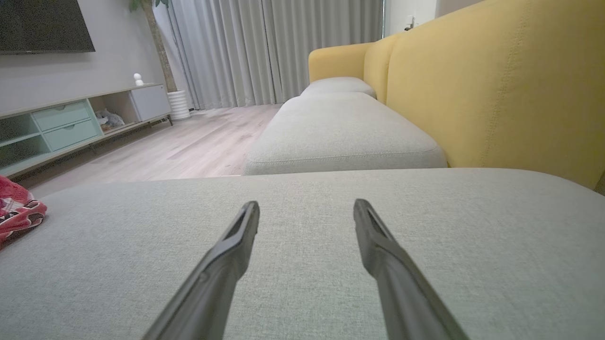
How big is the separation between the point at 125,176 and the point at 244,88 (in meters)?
2.57

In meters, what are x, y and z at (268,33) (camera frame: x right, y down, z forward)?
(-0.470, -1.904, 3.394)

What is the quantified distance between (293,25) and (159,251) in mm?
3696

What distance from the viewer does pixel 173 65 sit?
3.54 meters

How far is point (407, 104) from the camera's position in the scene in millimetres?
1052

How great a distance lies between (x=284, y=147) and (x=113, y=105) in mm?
2656

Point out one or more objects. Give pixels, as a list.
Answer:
- garment (16, 213)

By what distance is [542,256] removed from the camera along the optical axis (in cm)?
21.0

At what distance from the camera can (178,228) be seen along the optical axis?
0.30 m

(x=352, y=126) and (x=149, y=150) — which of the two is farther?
(x=149, y=150)

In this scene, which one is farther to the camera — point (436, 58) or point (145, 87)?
point (145, 87)

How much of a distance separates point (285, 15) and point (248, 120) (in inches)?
64.05

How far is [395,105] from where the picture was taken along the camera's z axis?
4.167 ft

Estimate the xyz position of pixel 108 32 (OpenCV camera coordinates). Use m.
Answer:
(-2.071, -1.466, 2.509)

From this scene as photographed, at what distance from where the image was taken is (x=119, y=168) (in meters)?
1.69

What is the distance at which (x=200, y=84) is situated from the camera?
3.77 meters

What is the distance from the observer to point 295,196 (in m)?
0.35

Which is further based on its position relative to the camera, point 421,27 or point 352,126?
point 421,27
